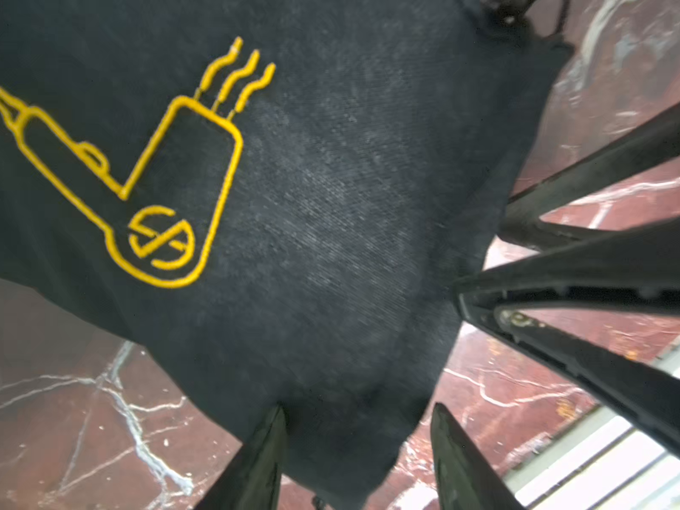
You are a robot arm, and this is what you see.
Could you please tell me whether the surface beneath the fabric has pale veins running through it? Yes, the reddish-brown surface has pale veins running through it.
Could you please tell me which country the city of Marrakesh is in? Morocco.
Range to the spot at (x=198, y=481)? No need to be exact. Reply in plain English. Its depth is about 179 millimeters.
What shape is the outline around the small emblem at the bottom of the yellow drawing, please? A circle.
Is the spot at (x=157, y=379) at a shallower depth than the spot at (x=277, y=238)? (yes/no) no
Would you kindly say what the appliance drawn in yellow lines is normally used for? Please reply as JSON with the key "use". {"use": "drying hair"}
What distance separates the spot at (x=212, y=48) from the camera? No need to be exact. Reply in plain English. Approximately 87 millimeters.
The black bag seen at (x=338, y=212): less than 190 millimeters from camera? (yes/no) yes
